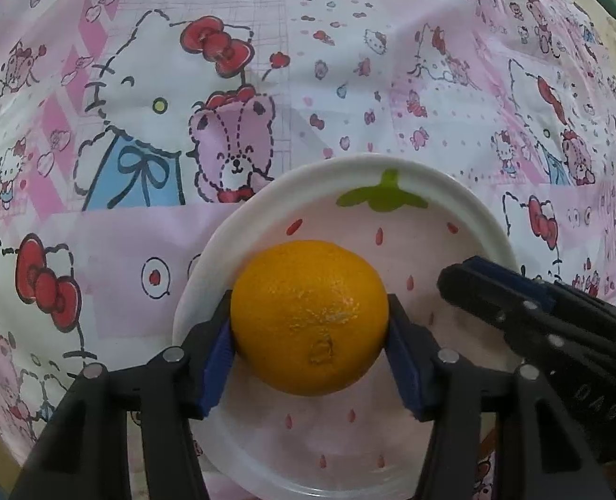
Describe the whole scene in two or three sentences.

A black gripper has its two fingers on either side of an orange citrus fruit, over a round pale plate with a strawberry-like pattern of red seed marks and a green leaf. The plate sits on a pink and white cloth printed with cartoon characters, red bows and hearts. A black cylindrical object with white lettering reaches in from the right edge.

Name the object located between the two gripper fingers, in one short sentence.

It is an orange citrus fruit.

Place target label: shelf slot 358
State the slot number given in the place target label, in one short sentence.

The slot number is 358.

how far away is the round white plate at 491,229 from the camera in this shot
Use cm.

14.8 cm

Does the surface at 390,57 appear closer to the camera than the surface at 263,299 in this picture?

No

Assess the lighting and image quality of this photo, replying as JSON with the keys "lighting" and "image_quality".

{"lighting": "soft and fairly even, without harsh shadows", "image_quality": "slightly soft, but the main objects are clear"}

